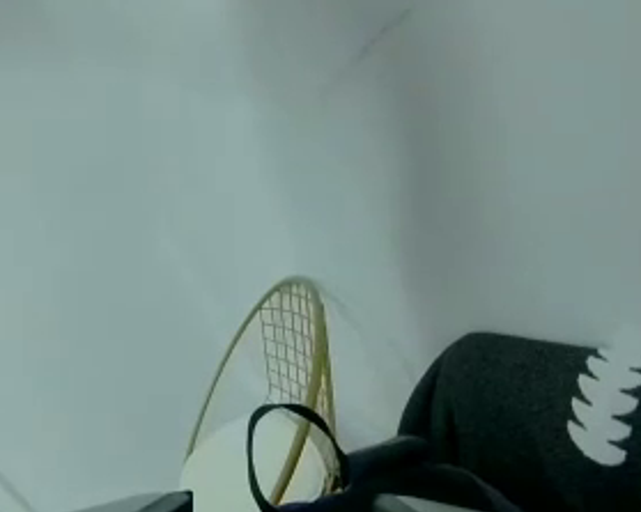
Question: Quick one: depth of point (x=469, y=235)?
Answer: 30.8 centimeters

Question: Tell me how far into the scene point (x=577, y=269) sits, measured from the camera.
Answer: 23.7 centimeters

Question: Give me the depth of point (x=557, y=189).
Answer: 23.1 centimeters

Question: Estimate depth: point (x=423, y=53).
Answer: 26.6 centimeters

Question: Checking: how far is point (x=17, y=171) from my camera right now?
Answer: 90.7 centimeters

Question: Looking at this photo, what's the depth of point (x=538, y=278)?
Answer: 26.8 centimeters

